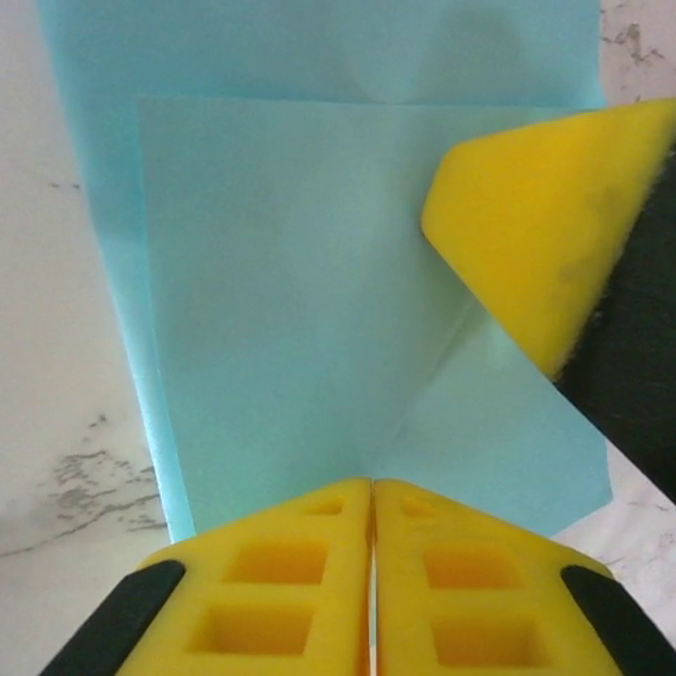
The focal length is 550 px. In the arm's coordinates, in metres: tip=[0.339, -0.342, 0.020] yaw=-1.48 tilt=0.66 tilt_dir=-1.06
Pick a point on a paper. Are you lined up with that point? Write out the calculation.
Paper: at (528, 52)
Spot straight below the gripper: (349, 487)
Offset right in the picture ≈ 0.037 m
Offset up in the picture ≈ 0.077 m
Picture right, in the arm's axes = (cos(yaw), sin(yaw)) = (cos(-1.48), sin(-1.48)) = (0.091, -0.996)
Picture up, in the arm's axes = (-sin(yaw), cos(yaw)) = (0.996, 0.091)
Move = offset right × picture right + offset up × picture up = 0.037 × (0.091, -0.996) + 0.077 × (0.996, 0.091) = (0.080, -0.030) m
New position = tip + move = (0.339, -0.342) + (0.080, -0.030) = (0.419, -0.372) m
Length of the move = √(0.080² + (-0.030)²) = 0.085 m
Lined up (within 0.02 m)? 0.085 ≥ 0.02, so no
